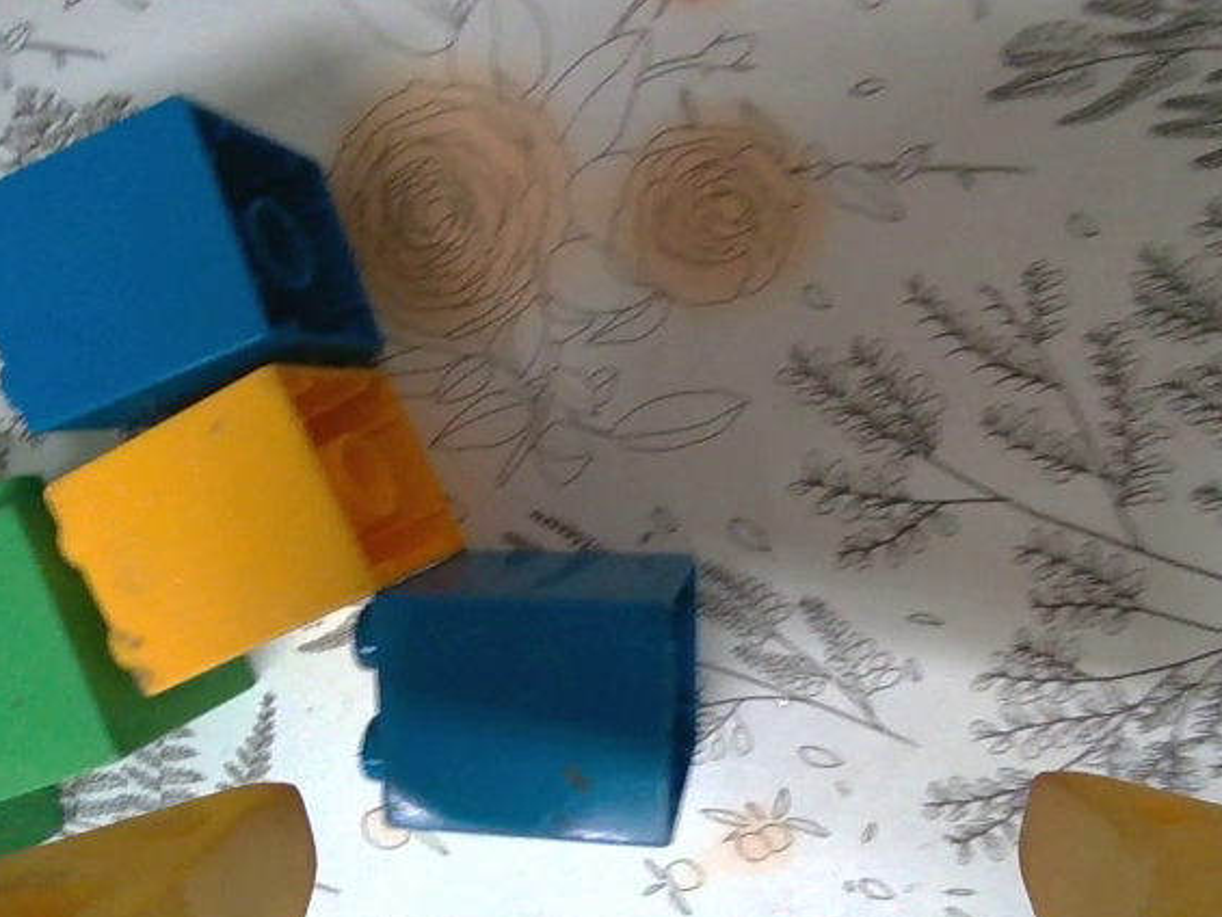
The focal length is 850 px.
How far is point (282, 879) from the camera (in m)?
0.09
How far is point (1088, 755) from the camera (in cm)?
12.6
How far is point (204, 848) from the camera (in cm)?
7.4
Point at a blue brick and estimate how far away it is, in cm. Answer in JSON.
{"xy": [167, 256], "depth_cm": 10.5}
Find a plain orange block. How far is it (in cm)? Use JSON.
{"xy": [288, 498], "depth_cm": 10.7}
